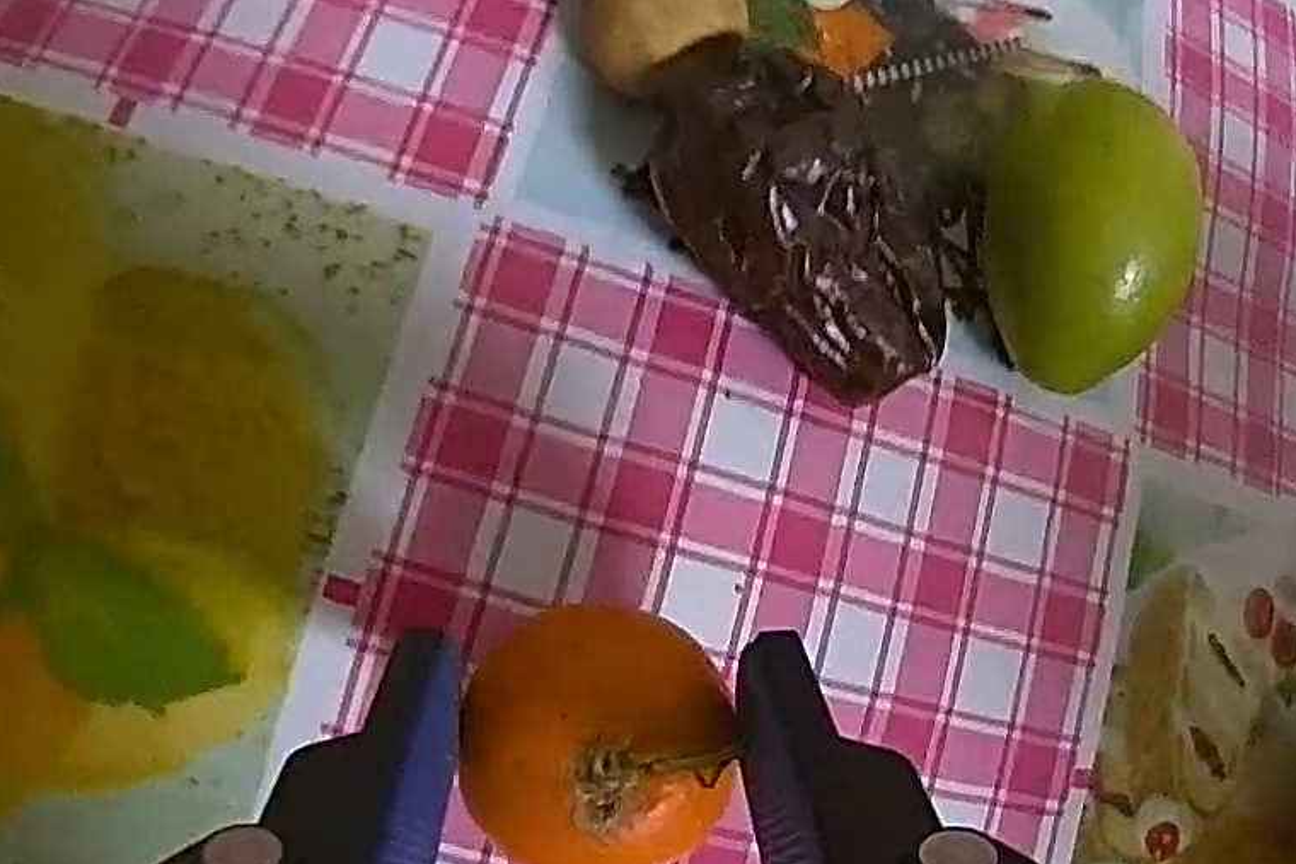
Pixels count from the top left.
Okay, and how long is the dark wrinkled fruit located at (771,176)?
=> 5.8 cm
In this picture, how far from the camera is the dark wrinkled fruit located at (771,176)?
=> 14.0 cm
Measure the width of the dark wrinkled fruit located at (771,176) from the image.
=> 3.1 cm
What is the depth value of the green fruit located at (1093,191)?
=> 14.9 cm
